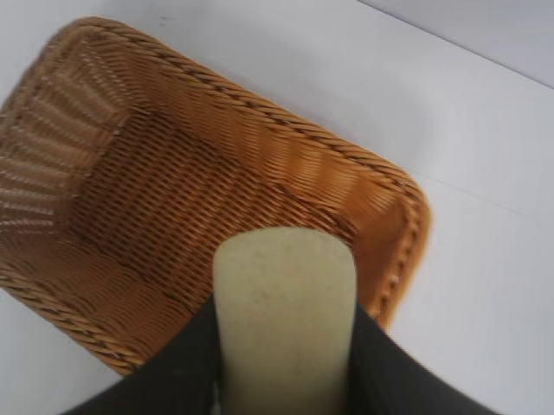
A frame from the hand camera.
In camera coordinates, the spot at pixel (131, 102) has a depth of 0.36 m.
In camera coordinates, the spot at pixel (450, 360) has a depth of 0.32 m.
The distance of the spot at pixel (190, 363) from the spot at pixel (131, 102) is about 0.32 m.
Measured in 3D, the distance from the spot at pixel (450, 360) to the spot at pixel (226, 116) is 0.23 m.
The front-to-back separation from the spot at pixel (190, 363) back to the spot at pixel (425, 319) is 0.24 m.
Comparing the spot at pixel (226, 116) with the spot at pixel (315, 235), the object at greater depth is the spot at pixel (226, 116).
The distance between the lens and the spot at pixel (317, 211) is 0.34 m.
